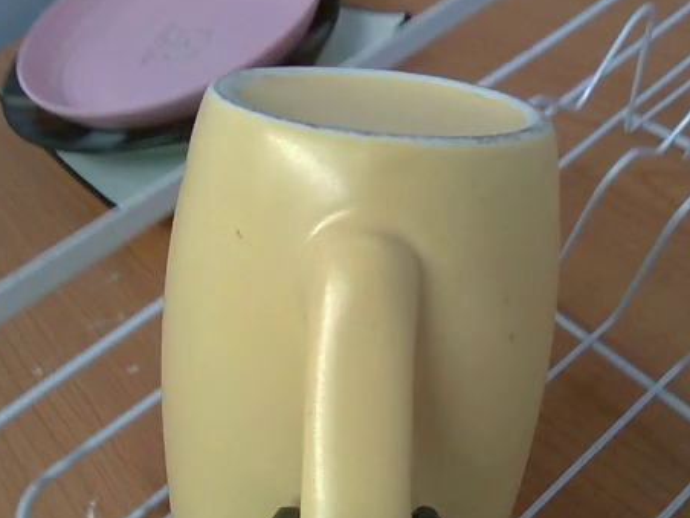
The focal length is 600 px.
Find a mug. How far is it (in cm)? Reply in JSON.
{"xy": [361, 292], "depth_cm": 7.6}
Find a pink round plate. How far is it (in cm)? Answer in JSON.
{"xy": [130, 45], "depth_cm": 39.9}
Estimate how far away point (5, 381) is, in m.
0.304
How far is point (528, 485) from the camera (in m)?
0.221
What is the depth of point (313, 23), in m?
0.345
